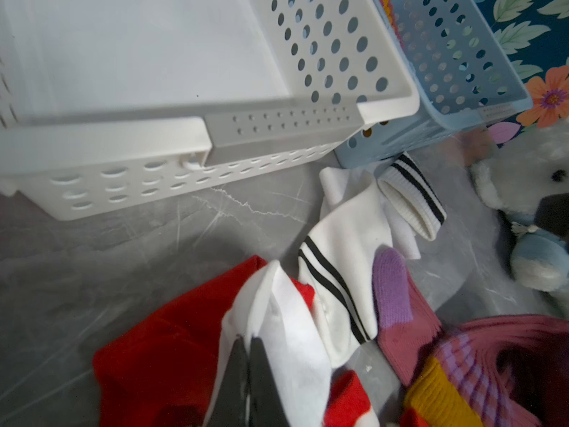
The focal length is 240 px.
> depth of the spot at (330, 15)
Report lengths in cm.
That's 18.4 centimetres.
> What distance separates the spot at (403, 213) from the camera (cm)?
About 25.2 centimetres.
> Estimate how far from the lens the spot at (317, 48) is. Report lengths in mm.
Close to 203 millimetres.
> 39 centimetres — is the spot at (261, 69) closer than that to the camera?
Yes.
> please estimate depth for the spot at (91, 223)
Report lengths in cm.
Maybe 11.4 centimetres.
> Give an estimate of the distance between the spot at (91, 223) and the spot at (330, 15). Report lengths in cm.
Just about 20.9 centimetres.
